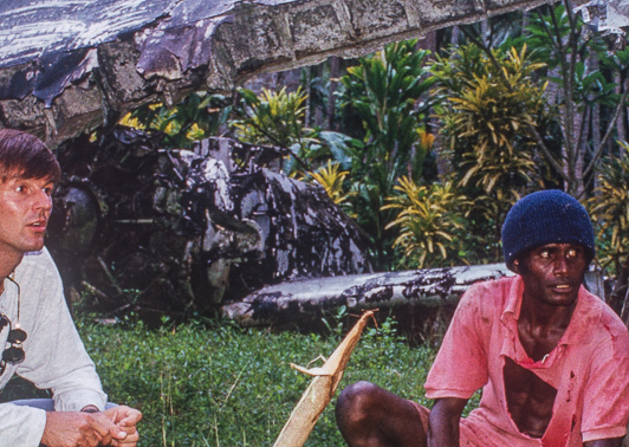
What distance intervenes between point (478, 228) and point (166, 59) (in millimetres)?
7822

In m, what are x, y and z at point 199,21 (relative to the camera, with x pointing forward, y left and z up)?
(4.15, 0.49, 0.86)

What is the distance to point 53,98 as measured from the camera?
13.8ft

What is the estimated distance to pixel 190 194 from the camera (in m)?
8.03

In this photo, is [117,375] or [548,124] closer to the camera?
[117,375]

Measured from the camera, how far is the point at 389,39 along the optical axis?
4172mm

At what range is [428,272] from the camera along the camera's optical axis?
286 inches

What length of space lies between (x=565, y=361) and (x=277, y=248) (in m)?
5.25

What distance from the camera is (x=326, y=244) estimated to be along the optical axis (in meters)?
9.16

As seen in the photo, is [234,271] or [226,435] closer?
[226,435]

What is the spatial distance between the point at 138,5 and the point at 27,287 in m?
1.60

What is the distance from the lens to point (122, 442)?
9.79 feet

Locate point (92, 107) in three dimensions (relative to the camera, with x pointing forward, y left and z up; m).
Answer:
(4.25, 0.97, 0.51)

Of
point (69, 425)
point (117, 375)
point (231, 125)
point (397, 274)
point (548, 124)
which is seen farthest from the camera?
point (231, 125)

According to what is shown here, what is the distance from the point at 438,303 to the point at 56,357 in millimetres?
4029

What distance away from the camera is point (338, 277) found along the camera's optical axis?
7984 millimetres

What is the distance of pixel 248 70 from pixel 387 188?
335 inches

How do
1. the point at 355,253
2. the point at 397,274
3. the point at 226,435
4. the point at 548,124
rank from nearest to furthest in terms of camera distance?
the point at 226,435
the point at 397,274
the point at 355,253
the point at 548,124

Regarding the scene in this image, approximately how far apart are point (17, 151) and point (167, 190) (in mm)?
4940

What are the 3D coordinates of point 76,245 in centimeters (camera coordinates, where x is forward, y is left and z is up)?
(831, 207, -20)

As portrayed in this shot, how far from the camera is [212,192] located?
26.6 ft

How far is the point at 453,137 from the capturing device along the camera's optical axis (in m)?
11.5

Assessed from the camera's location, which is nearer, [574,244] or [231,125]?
[574,244]
